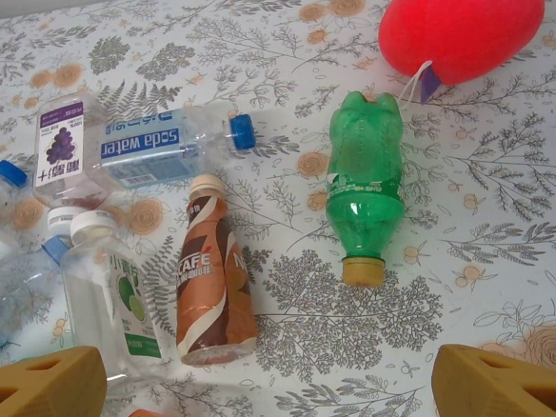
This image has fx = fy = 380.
### Counting items across the picture from one side, which side, left or right, should you count from for the red plush toy to be counted before the brown coffee bottle at pixel (213,286)?
right

### In the camera image, is it false that the green bottle at pixel (365,181) isn't on the red plush toy's right?
no

### If a box is put right beside the green bottle at pixel (365,181) on its right-hand side in the picture, is it horizontally closer to the brown coffee bottle at pixel (213,286) than the green bottle at pixel (365,181) is?
no

